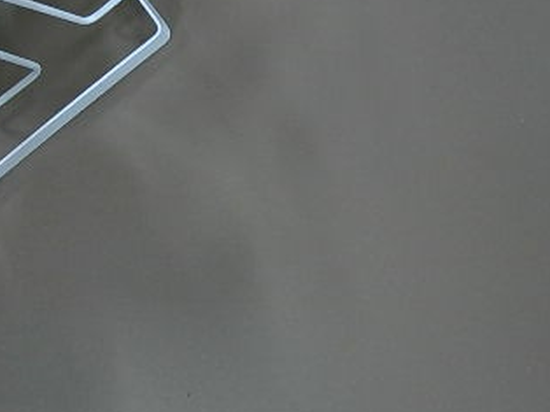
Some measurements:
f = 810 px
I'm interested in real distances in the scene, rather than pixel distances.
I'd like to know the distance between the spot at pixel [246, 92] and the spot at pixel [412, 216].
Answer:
10 cm.
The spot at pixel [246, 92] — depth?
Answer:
39 cm.
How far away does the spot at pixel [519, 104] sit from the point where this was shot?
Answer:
37 cm.
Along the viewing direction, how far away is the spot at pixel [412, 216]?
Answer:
38 cm.
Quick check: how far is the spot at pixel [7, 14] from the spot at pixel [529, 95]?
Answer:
26 cm.
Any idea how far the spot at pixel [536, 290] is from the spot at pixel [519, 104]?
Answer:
9 cm.
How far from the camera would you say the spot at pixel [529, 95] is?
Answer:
37 cm.
